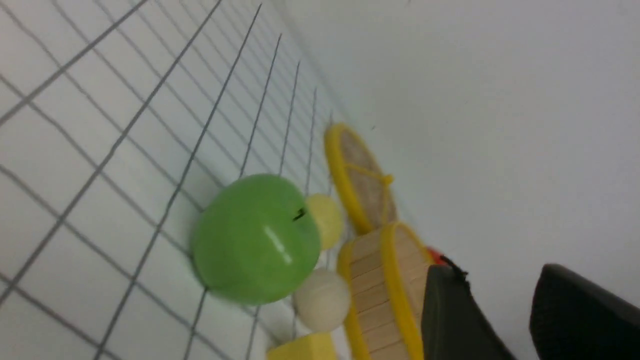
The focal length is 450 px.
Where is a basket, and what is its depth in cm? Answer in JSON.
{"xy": [385, 260], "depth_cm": 45.2}
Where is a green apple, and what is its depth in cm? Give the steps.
Pixel: (256, 235)
Endpoints: (195, 266), (311, 217)
Apparent size = sqrt((311 - 195)^2 + (266 - 217)^2) = 126 px
Physical size: about 7.8 cm
Distance from the camera = focal length * physical size / apparent size = 450 * 7.8 / 126 = 27.9 cm
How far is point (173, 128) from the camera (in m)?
0.326
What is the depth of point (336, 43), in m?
0.731
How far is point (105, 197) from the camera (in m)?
0.245
